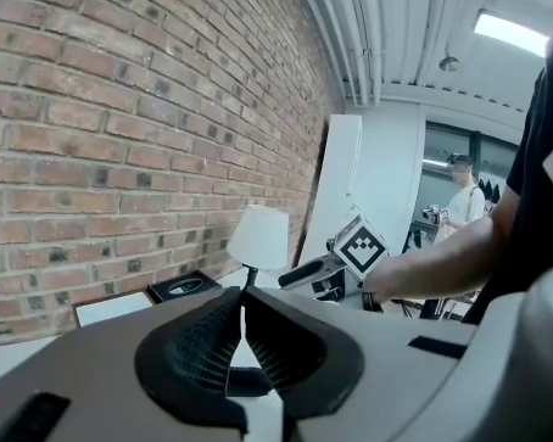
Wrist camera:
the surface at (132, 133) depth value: 0.3 m
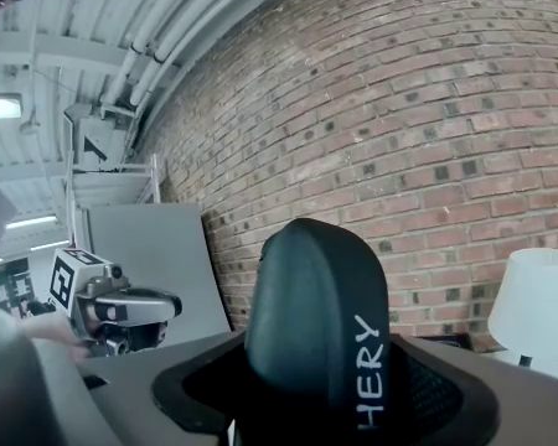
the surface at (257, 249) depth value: 0.8 m
